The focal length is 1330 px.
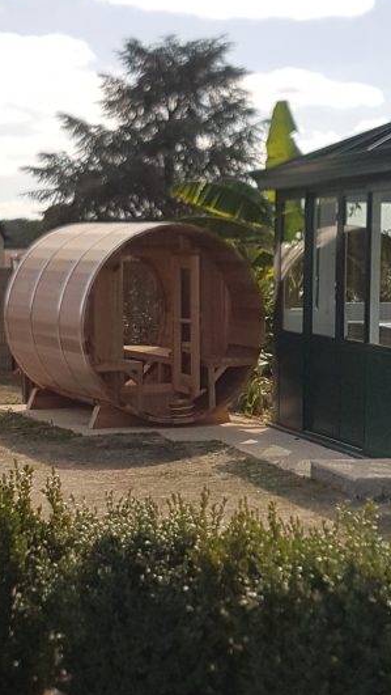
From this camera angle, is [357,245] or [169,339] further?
[169,339]

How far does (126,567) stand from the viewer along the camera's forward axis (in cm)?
510

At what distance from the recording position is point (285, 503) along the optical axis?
1008cm

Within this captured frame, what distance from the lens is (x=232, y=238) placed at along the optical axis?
1745 centimetres

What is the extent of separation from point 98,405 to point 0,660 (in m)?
8.92

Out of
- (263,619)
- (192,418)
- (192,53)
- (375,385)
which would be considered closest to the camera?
(263,619)

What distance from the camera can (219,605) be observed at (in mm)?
4903

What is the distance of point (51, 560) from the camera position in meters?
5.57

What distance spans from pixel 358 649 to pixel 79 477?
273 inches

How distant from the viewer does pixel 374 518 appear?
5456mm

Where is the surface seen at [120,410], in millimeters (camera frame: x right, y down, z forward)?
(-791, 666, 14133)

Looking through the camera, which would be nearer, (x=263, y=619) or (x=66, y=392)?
(x=263, y=619)

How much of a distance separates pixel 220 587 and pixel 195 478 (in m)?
6.36

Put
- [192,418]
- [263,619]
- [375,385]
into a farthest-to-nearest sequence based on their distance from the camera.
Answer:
1. [192,418]
2. [375,385]
3. [263,619]

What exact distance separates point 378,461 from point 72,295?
4.33 metres

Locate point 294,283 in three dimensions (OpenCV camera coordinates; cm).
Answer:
(105, -68, 1415)

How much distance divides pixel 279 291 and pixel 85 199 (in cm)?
3144

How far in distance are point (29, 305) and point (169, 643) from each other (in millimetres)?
10369

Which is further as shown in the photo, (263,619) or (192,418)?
(192,418)

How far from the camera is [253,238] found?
57.3 ft

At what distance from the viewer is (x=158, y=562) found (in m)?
5.10

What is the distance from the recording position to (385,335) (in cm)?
1180

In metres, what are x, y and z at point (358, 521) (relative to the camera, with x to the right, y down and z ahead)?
(0.65, 0.69, 5.30)
